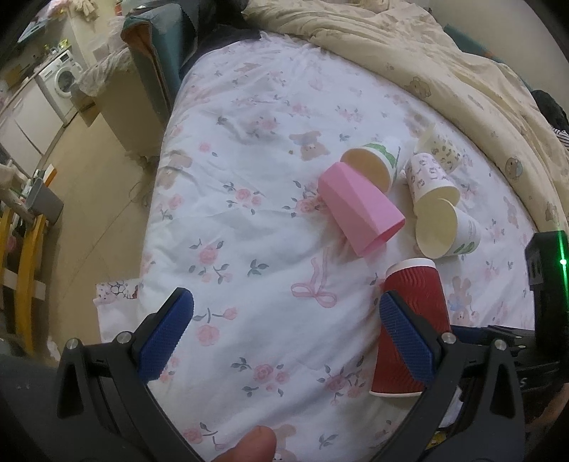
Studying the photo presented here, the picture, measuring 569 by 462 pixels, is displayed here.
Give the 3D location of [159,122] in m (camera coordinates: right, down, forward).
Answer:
(-0.316, -0.266, 0.438)

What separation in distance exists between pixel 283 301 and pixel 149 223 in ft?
0.612

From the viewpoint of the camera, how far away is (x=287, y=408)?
6.04 inches

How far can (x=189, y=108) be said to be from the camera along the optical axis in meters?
0.306

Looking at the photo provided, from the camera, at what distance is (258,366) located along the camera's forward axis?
0.172 metres

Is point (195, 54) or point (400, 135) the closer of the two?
point (400, 135)

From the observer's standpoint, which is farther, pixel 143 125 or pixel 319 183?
pixel 143 125

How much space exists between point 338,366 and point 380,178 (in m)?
0.199

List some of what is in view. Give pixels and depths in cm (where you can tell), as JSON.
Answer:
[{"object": "beige quilt", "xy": [444, 53]}, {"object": "pink faceted cup", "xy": [359, 206], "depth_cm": 20.1}]

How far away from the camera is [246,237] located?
23.5 cm

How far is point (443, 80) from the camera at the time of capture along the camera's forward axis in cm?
32.0

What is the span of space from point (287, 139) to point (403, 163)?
0.552 feet

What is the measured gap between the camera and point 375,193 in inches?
8.14

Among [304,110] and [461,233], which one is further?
[304,110]

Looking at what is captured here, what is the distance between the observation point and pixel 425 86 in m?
0.344

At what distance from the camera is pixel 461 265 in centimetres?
22.9

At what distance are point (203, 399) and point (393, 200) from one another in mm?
320

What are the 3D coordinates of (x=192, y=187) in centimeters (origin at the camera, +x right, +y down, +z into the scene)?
(-11.5, -5.0, 24.9)
